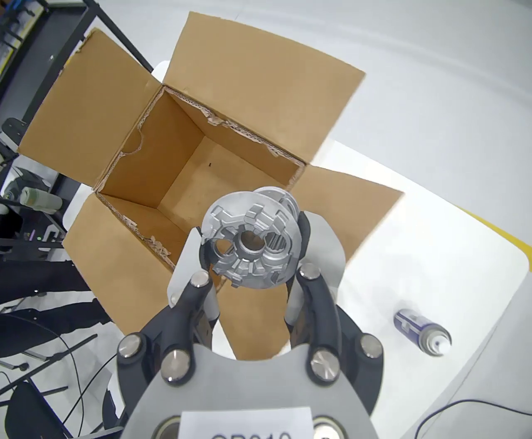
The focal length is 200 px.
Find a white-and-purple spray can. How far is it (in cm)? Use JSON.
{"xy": [422, 333], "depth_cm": 26.3}
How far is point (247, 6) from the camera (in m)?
1.354
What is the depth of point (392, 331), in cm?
34.5
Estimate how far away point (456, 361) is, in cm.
31.3
